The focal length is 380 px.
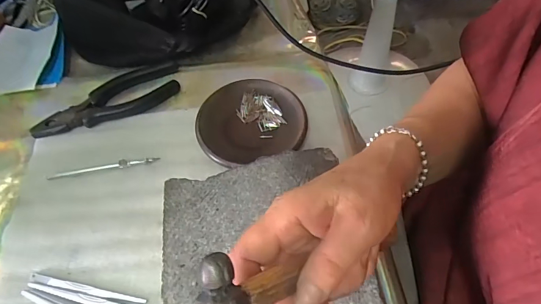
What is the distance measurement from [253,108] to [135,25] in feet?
0.60

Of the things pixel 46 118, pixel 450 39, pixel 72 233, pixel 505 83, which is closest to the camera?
pixel 505 83

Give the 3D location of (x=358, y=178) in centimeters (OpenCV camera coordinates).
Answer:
(5.3, 1.6, 22.7)

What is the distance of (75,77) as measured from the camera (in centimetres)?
47.3

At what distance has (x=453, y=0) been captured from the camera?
4.642ft

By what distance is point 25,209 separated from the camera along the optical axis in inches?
14.02

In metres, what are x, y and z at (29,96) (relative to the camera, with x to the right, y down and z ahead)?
(-0.279, -0.064, 0.435)

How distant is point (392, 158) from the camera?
0.797 feet

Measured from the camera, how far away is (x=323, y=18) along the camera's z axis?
1.28 m

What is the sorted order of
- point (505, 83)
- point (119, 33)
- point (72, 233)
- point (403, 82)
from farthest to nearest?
1. point (403, 82)
2. point (119, 33)
3. point (72, 233)
4. point (505, 83)

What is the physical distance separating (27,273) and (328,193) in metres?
0.27

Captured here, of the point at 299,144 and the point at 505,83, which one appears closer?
the point at 505,83

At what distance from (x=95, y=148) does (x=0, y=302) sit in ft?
0.52

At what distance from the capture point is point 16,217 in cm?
35.1

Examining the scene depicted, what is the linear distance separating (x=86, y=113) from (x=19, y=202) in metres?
0.11

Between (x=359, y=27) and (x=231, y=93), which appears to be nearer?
(x=231, y=93)

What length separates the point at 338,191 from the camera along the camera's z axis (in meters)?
0.22

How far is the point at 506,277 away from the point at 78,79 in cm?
47.6

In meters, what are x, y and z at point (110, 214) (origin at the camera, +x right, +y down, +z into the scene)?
(-0.151, 0.059, 0.354)

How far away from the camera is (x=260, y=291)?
19.9 cm

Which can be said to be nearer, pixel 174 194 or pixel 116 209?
pixel 174 194

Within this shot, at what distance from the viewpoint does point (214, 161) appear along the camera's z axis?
375mm

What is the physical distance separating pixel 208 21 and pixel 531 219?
0.42 m
